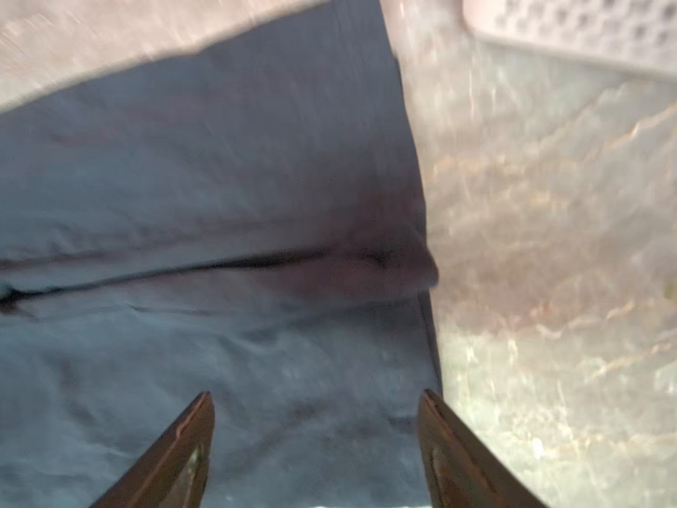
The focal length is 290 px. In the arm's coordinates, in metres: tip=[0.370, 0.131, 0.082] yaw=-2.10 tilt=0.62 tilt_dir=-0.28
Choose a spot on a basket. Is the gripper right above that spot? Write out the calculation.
Basket: at (614, 31)
Where the gripper would land: (329, 359)
Gap right in the picture ≈ 0.146 m
Gap up in the picture ≈ 0.156 m
Picture right, in the arm's axes = (cos(yaw), sin(yaw)) = (cos(-2.10), sin(-2.10)) = (-0.505, -0.863)
Picture up, in the arm's axes = (-sin(yaw), cos(yaw)) = (0.863, -0.505)
Move = gap right * picture right + gap up * picture up = 0.146 * (-0.505, -0.863) + 0.156 * (0.863, -0.505) = (0.061, -0.205) m
New position = tip + move = (0.370, 0.131) + (0.061, -0.205) = (0.431, -0.074) m
Distance to move = sqrt(0.061^2 + (-0.205)^2) = 0.214 m
Lined up (within 0.02 m)? 0.214 >= 0.02, so no
